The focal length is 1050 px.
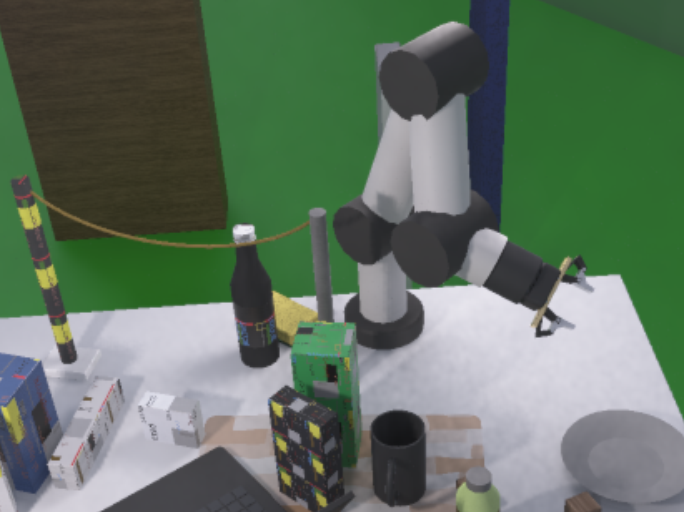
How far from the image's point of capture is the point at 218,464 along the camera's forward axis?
1.396 m

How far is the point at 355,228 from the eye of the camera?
149.4 centimetres

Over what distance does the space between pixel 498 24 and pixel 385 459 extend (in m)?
1.472

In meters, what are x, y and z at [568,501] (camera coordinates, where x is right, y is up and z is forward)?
(0.277, -0.301, 1.290)

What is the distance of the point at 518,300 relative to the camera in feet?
4.331

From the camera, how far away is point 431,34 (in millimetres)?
1306

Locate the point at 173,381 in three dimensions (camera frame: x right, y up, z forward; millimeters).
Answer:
(-251, -188, 1560)

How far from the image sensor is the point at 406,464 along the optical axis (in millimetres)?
1294

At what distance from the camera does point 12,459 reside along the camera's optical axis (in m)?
1.354

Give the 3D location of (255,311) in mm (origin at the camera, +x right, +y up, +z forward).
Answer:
(-125, -80, 1513)

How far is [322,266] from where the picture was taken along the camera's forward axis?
1.380 m

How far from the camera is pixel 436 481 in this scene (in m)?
1.368

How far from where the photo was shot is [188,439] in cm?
143.3
